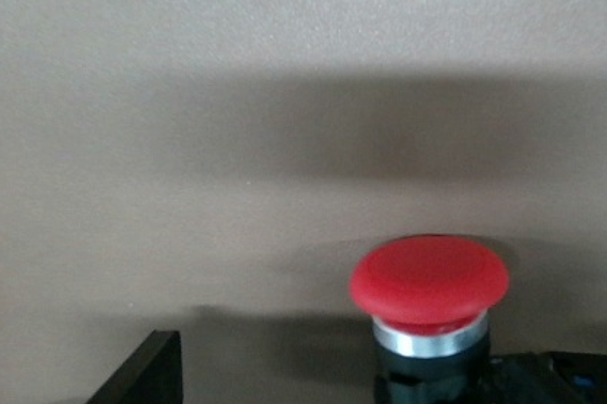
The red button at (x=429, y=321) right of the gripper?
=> Yes.
